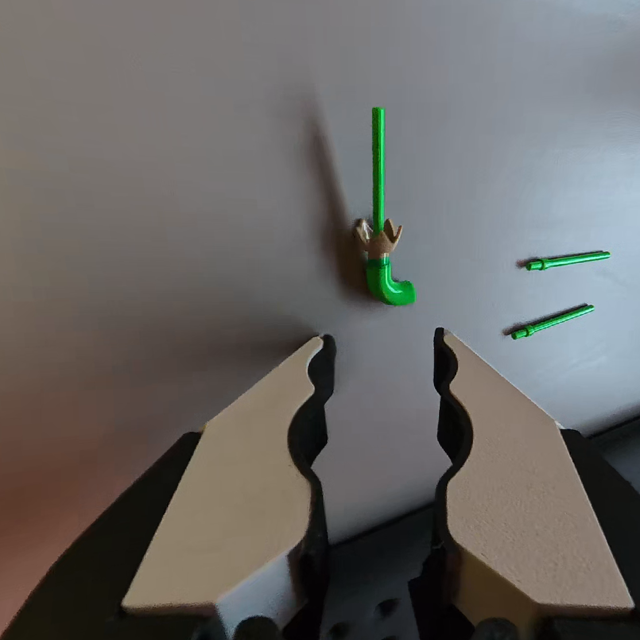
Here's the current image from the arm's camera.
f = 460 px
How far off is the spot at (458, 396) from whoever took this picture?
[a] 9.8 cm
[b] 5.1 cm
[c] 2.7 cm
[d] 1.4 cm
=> a
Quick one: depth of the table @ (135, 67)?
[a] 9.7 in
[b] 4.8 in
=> b
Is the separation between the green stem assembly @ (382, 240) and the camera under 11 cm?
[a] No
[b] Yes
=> a
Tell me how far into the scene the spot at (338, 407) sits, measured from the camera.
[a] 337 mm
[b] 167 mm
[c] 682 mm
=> b
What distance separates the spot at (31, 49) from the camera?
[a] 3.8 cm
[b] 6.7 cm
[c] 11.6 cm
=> c
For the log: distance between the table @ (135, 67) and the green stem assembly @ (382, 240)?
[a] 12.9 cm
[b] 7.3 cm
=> b
